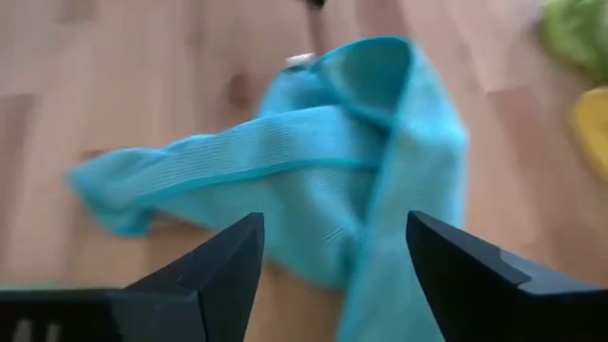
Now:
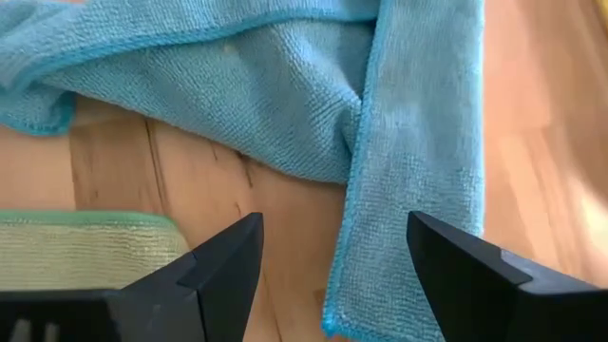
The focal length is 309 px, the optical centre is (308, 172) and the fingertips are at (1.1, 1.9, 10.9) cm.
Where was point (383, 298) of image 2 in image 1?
out of view
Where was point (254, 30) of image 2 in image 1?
[283, 173]
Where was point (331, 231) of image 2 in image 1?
[331, 326]
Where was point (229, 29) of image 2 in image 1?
[265, 172]
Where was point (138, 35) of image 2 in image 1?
[202, 177]
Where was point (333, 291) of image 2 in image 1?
out of view
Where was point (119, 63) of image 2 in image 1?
[187, 194]
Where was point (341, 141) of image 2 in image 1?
[343, 260]
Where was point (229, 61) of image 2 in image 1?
[263, 194]
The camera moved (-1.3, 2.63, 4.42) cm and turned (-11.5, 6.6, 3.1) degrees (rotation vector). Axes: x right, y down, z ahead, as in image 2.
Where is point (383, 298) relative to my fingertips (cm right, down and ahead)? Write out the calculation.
In image 1: out of view, so can't triangulate
Estimated depth ≈ 12.1 cm
Right of the camera = (x - centre x) × depth / focal length = (383 - 308) × 12.1 / 309 = 2.9 cm
Down from the camera = (y - centre y) × depth / focal length = (298 - 172) × 12.1 / 309 = 4.9 cm
Offset = (right, down, depth) - fingertips = (2.9, 4.9, 12.1) - (1.1, 1.9, 10.9) = (1.8, 3.0, 1.2) cm
Would the fingertips close on that exact spot? no
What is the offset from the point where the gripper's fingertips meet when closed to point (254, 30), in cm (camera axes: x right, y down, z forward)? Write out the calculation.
In image 1: (283, 173)
Lens distortion: small
With the camera's turn undone = (283, 173) rotated by (11.5, -6.6, -3.1) degrees = (244, 112)
Disparity in y = 112 - 30 = 82 px
Pixels from centre = 112 - 172 = -60 px
Depth = (focal length × move down - pixels from centre × move ahead) / disparity = (309 × 2.63 - (-60) × 4.42) / 82 = (812.67 - (-265.2)) / 82 = 1077.87 / 82 = 13.1 cm
Right of the camera = (x - centre x) × depth / focal length = (254 - 308) × 13.1 / 309 = -2.3 cm
Down from the camera = (y - centre y) × depth / focal length = (30 - 172) × 13.1 / 309 = -6.0 cm
Offset = (right, down, depth) - fingertips = (-2.3, -6.0, 13.1) - (1.1, 1.9, 10.9) = (-3.4, -7.9, 2.2) cm
Would the fingertips close on that exact spot? no
